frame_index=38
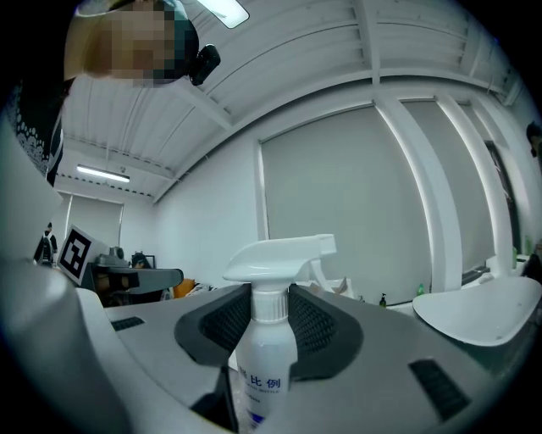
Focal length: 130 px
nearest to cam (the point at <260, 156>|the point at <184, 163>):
the point at <260, 156>
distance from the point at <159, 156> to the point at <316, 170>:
272 cm
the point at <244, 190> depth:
144 cm
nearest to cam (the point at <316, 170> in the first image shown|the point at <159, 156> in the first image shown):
the point at <316, 170> in the first image shown
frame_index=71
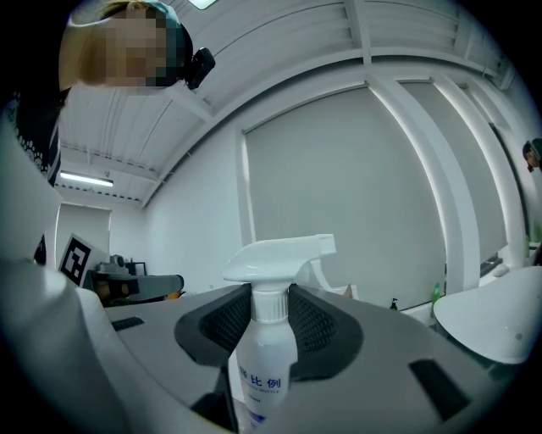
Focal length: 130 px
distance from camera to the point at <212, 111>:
126 cm
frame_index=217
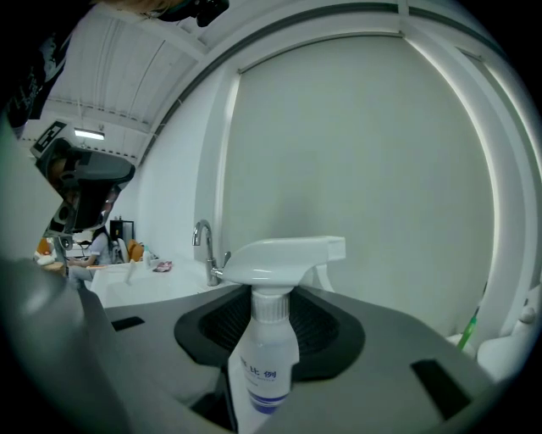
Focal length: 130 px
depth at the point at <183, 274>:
55 cm
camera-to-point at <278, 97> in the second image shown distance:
113 cm
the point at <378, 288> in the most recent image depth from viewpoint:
40 cm
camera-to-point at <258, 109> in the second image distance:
123 cm
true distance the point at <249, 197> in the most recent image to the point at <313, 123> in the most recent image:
53 cm
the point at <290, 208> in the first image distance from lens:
135 cm
